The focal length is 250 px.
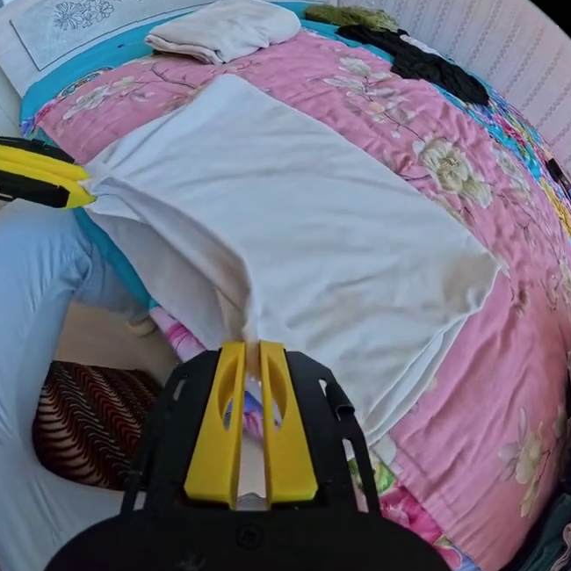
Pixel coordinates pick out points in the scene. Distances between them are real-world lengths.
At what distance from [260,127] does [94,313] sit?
2.851 ft

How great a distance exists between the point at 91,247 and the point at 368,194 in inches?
16.26

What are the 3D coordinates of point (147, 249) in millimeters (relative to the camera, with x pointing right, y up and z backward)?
(-157, 47, -258)

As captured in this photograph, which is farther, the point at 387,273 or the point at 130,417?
the point at 130,417

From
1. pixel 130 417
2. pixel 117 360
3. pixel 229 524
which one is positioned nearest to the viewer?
pixel 229 524

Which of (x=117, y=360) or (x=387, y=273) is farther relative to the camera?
(x=117, y=360)

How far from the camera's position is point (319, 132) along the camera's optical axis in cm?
32.2

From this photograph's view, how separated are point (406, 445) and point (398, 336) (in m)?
0.11

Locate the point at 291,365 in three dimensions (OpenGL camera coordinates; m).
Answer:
(0.003, -0.032, -0.097)

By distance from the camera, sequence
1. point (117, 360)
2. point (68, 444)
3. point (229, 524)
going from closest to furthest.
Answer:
point (229, 524)
point (68, 444)
point (117, 360)

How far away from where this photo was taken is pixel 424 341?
0.21 meters

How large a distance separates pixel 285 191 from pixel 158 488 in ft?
0.89

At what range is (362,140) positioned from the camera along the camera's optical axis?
346mm

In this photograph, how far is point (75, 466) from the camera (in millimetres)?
166

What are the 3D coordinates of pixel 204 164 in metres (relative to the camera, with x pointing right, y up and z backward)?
(-0.089, 0.146, -0.269)

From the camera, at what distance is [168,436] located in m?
0.06

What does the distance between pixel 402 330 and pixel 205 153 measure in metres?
0.29

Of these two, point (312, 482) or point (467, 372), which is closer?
point (312, 482)

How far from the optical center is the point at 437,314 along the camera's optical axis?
223 millimetres

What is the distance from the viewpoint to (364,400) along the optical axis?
0.20 m

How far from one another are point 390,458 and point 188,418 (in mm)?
228

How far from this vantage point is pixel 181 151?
276 mm

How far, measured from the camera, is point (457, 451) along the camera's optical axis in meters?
0.19
